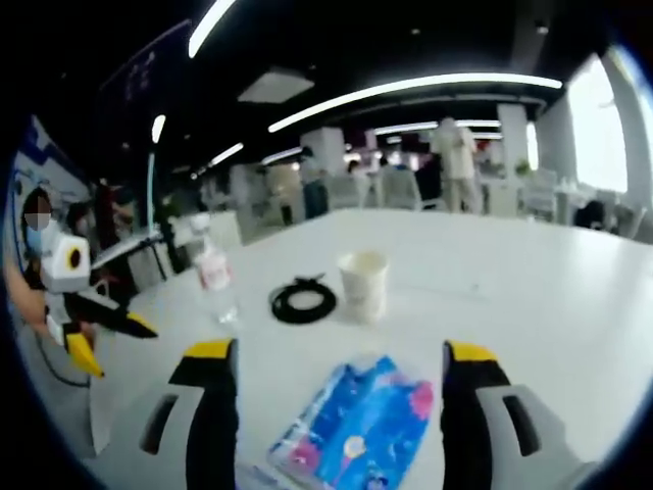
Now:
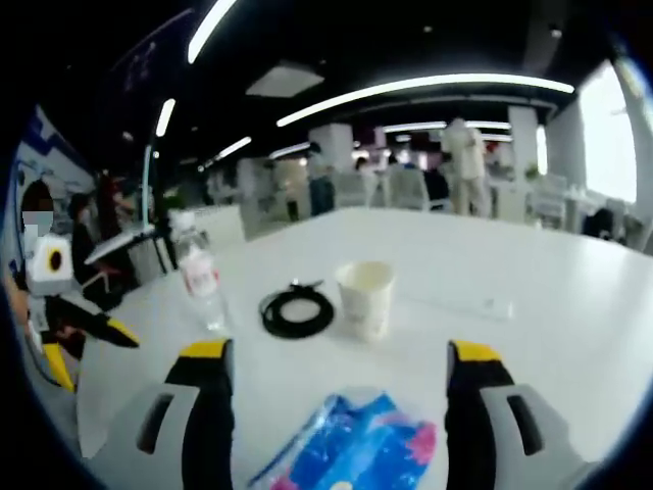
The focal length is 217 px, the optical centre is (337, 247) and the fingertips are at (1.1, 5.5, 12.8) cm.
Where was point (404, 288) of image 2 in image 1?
[399, 276]
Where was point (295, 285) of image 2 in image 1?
[299, 279]
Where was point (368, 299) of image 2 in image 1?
[367, 282]
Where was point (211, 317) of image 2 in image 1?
[224, 310]
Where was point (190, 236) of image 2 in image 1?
[204, 235]
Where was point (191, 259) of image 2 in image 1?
[205, 256]
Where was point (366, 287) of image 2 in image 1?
[365, 271]
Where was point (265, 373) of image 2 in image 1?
[277, 354]
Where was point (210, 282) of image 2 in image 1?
[224, 276]
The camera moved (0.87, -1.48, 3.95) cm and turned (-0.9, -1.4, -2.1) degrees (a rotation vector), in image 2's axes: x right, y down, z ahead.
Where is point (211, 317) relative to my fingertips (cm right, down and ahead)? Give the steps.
In image 1: (224, 310)
Lens distortion: too large to triangulate
Depth ≈ 27.2 cm
Right of the camera ≈ -18.7 cm
Down from the camera ≈ 10.5 cm
From the fingertips = (right, down, depth) − fingertips = (-18.7, 10.5, 27.2) − (1.1, 5.5, 12.8) = (-19.8, 5.0, 14.4) cm
Between the fingers? no
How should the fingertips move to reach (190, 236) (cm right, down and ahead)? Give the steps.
In image 1: (204, 235)
Lens distortion: too large to triangulate
Depth ≈ 24.5 cm
Right of the camera ≈ -20.0 cm
Down from the camera ≈ -1.6 cm
From the fingertips = (right, down, depth) − fingertips = (-20.0, -1.6, 24.5) − (1.1, 5.5, 12.8) = (-21.1, -7.1, 11.7) cm
Between the fingers? no
